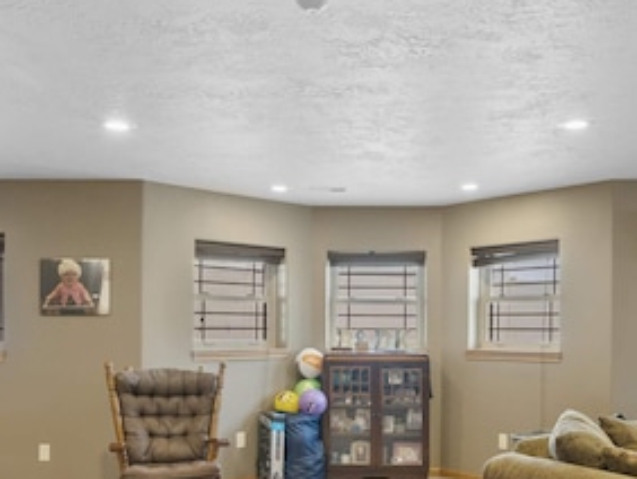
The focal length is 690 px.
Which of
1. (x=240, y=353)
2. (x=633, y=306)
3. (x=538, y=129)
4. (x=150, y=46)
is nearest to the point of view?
(x=150, y=46)

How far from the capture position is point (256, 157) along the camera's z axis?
4834mm

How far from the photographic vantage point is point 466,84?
3.37 metres

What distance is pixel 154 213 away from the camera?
5.64 meters

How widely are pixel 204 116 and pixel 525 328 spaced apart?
11.2ft

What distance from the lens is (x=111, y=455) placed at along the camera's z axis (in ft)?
17.3

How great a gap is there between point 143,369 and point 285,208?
2038mm

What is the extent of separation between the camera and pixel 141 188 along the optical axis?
18.3ft

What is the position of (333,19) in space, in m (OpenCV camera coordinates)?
(0.07, -0.80, 2.74)

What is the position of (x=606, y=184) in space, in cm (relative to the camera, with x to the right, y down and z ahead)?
(221, -41, 525)

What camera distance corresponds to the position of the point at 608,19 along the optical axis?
2.64 meters

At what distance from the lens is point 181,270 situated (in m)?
5.74

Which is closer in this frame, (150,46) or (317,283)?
(150,46)

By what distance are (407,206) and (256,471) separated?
9.04 ft

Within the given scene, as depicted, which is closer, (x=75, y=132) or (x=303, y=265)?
(x=75, y=132)

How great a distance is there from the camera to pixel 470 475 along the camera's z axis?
5858 mm

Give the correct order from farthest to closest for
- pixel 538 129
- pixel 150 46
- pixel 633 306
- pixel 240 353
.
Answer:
pixel 240 353
pixel 633 306
pixel 538 129
pixel 150 46

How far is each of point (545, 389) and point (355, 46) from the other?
361cm

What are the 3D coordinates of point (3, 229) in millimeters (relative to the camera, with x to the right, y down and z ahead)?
(-2387, -35, 5599)

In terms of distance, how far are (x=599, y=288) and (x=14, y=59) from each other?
4.11 m

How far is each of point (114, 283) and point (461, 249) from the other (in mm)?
2970

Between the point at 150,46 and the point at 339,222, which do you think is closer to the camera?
the point at 150,46

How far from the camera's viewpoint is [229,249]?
609 cm
